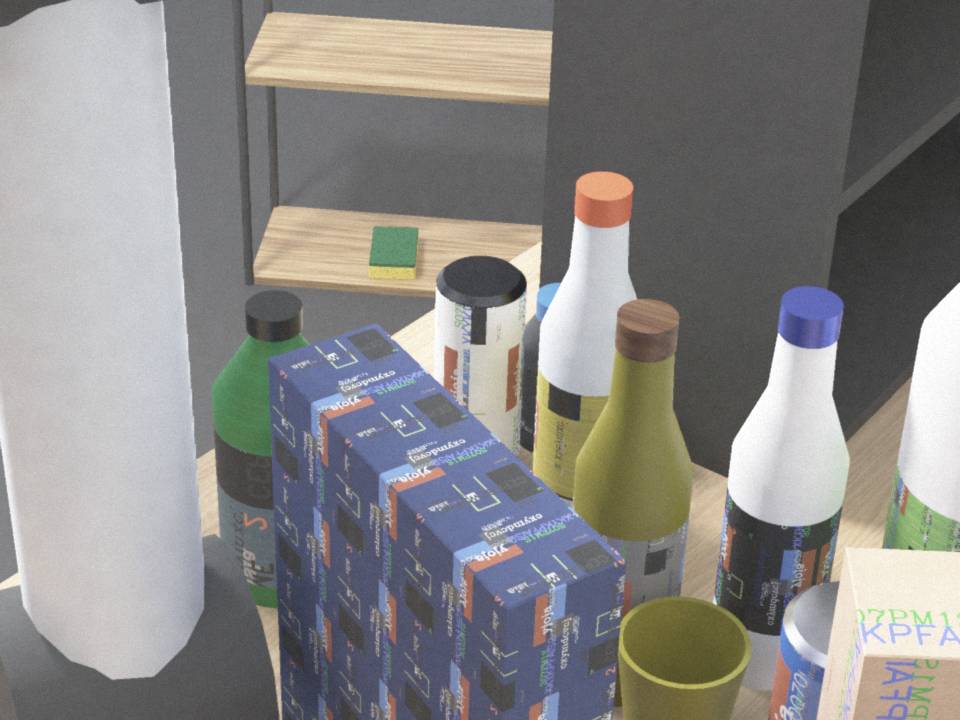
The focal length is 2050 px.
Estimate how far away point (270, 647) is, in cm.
112.5
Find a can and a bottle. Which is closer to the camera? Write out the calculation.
Can: pixel (483, 340), depth ≈ 118.6 cm
Bottle: pixel (785, 482), depth ≈ 102.8 cm
Comparison: 102.8 < 118.6
Closer: bottle
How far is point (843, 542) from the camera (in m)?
1.212
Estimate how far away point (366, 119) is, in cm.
293.3
